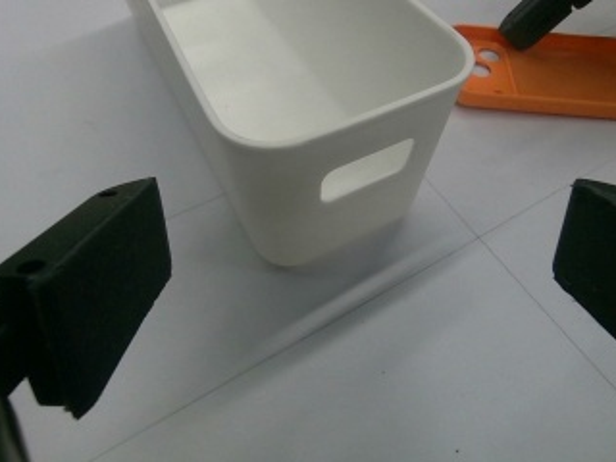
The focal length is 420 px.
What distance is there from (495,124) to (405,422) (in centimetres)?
18.9

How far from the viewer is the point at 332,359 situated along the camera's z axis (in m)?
0.184

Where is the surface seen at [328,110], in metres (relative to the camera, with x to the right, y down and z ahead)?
(0.013, -0.076, 0.264)

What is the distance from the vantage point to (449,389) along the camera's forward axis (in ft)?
0.573

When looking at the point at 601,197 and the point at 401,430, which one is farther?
the point at 401,430

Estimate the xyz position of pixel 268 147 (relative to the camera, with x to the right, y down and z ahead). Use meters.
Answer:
(-0.012, -0.025, 0.125)

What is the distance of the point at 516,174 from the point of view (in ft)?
0.773

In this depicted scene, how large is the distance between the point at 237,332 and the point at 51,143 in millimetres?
170

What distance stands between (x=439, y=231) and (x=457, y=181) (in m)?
0.037

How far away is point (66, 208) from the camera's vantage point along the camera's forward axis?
231 millimetres

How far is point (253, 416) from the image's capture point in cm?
17.2

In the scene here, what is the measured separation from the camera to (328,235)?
190mm

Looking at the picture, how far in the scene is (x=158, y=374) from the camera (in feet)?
0.600

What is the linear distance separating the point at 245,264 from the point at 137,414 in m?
0.079

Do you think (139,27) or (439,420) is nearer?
(439,420)

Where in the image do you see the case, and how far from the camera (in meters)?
[570, 79], 0.276 meters

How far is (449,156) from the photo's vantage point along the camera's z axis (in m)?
0.244
